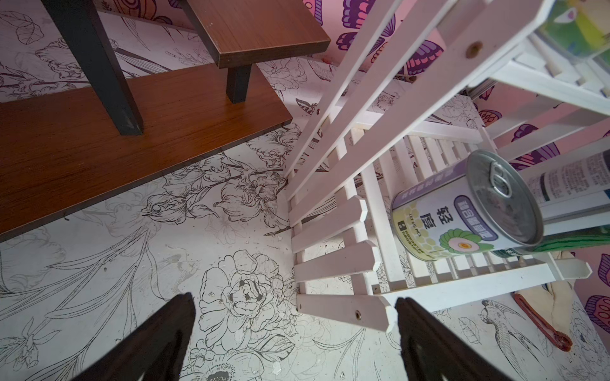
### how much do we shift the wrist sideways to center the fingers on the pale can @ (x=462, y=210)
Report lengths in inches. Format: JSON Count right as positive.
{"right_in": 5.0}

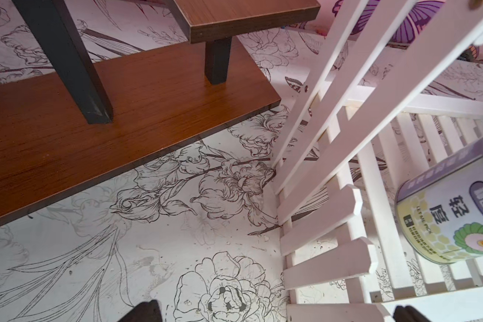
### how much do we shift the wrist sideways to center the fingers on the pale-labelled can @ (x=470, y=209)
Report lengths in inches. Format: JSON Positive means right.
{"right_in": 4.8}

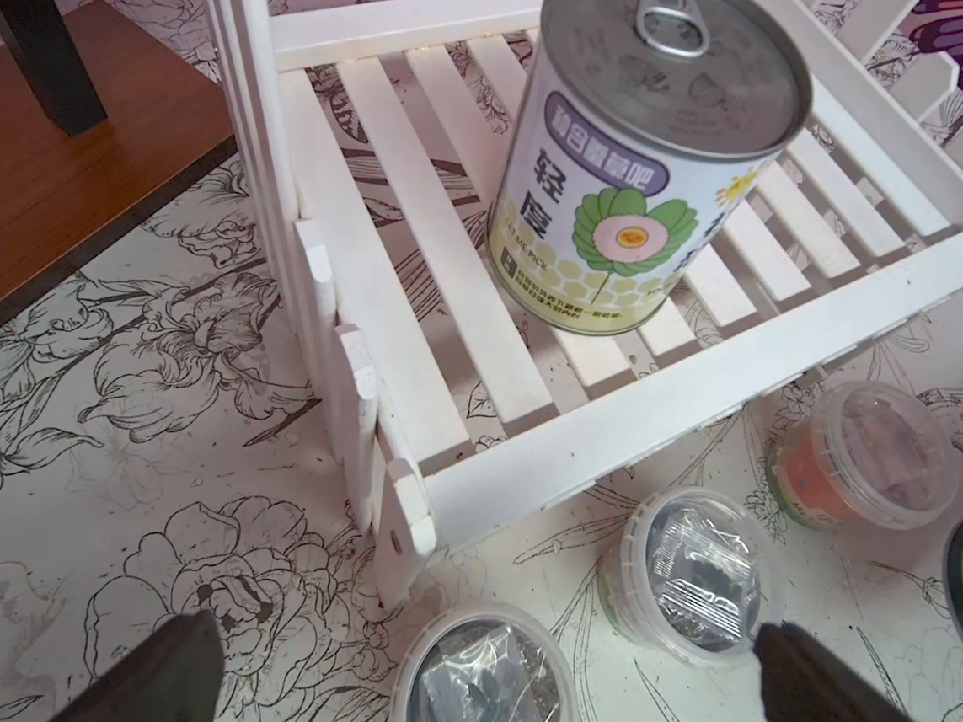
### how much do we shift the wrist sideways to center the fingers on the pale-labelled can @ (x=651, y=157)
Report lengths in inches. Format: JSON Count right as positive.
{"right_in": 1.5}

